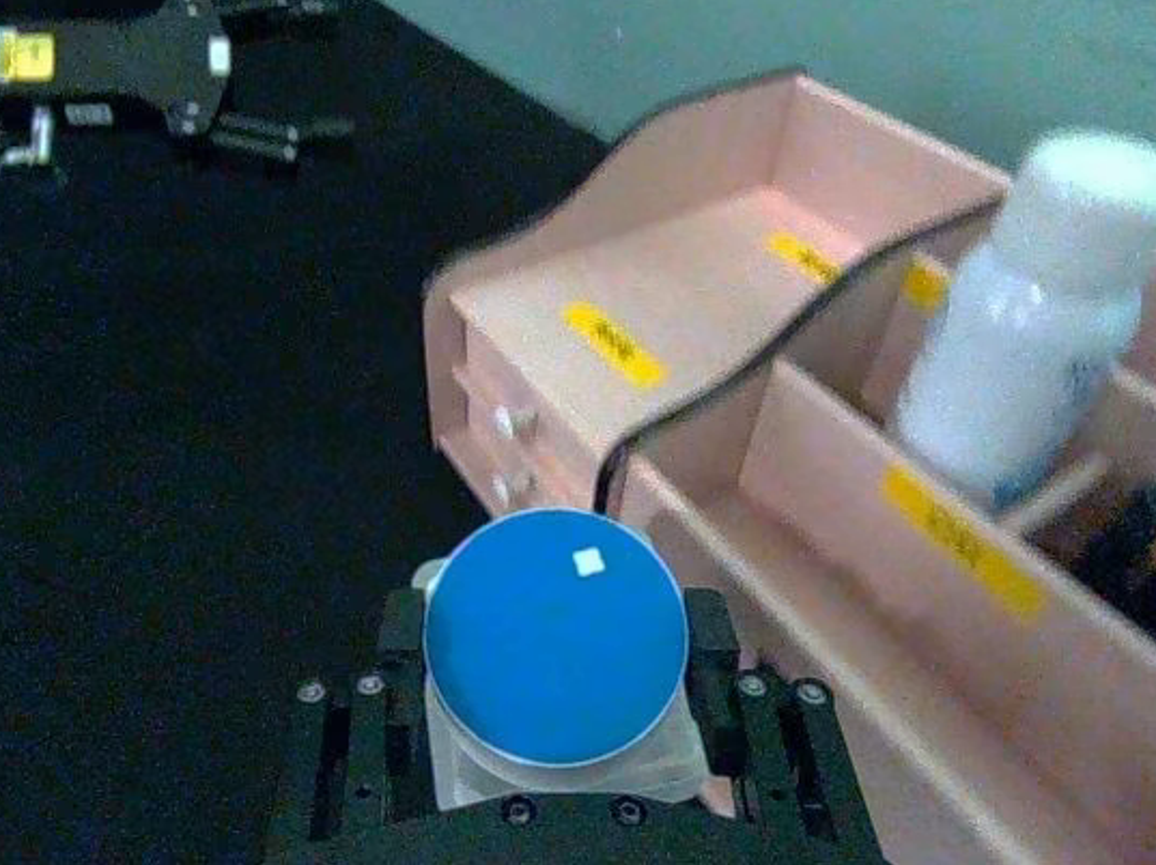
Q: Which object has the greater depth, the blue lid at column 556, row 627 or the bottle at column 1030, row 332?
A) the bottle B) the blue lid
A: A) the bottle
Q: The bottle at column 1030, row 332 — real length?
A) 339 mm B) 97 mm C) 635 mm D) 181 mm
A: B) 97 mm
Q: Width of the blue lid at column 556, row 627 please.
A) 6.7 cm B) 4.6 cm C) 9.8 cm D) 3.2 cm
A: B) 4.6 cm
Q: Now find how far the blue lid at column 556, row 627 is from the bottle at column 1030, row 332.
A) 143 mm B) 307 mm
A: A) 143 mm
